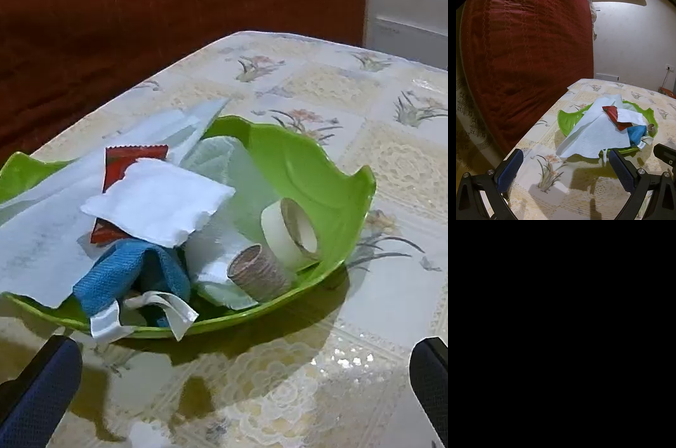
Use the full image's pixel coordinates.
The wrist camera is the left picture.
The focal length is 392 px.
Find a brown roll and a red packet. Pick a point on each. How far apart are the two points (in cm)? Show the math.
Brown roll: pixel (259, 270), depth ≈ 15.6 cm
Red packet: pixel (123, 165), depth ≈ 20.5 cm
Offset in the image plane ≈ 8.8 cm
Depth offset = 20.5 − 15.6 = 4.9 cm
Straight-line distance = √(offset in the image plane² + depth offset²) = √(8.8² + 4.9²) = 10.1 cm
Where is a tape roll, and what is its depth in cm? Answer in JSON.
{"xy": [291, 232], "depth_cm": 18.6}
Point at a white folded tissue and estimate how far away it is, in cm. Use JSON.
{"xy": [161, 200], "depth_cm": 17.0}
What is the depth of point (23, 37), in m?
0.45
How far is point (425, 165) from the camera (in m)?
0.29
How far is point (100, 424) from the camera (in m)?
0.16
